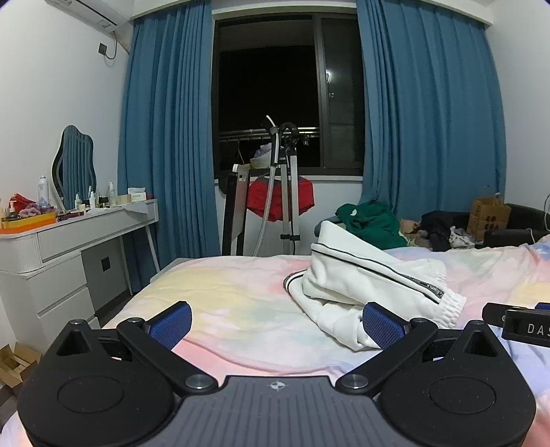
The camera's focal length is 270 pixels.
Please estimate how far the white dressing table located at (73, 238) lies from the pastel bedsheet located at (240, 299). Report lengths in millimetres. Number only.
1089
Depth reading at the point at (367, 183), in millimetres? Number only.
1929
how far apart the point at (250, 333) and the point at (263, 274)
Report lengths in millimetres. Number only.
236
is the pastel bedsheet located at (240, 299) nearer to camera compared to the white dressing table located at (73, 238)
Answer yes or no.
Yes
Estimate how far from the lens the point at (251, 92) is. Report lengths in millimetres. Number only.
2297
